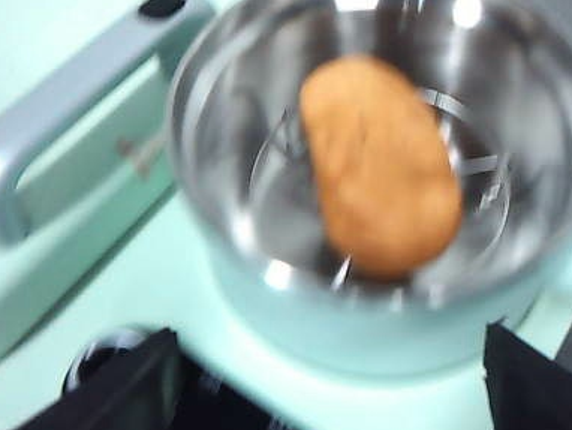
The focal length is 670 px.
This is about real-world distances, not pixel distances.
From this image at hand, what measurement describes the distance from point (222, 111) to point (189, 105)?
0.020 metres

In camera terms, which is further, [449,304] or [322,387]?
[322,387]

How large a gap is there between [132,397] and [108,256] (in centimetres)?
21.9

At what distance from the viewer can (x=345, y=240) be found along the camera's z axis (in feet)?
0.758

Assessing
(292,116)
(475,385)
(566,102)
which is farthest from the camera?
(292,116)

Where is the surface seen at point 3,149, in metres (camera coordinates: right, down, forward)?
(-0.104, -0.025, 0.257)

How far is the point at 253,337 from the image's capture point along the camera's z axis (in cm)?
28.7

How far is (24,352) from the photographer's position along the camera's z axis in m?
0.290

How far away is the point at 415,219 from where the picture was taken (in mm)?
221

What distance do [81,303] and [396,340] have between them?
0.144 meters

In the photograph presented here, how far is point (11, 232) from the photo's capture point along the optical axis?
0.273 metres

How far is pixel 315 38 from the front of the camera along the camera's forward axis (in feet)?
0.931

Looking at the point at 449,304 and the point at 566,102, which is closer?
the point at 449,304

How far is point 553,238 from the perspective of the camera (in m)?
0.204

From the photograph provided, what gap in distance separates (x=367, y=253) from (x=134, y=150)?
0.127 meters

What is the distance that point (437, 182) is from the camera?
0.227 meters

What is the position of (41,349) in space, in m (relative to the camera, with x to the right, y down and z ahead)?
(-0.101, 0.056, 0.290)

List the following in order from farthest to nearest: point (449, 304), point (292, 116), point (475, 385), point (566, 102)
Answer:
point (292, 116)
point (475, 385)
point (566, 102)
point (449, 304)

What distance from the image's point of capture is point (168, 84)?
1.026 ft

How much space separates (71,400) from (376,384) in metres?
0.192

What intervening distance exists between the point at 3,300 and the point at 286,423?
12.0cm

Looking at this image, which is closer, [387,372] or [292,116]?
[387,372]

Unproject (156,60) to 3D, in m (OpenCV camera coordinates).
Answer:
(-0.058, -0.070, 0.307)
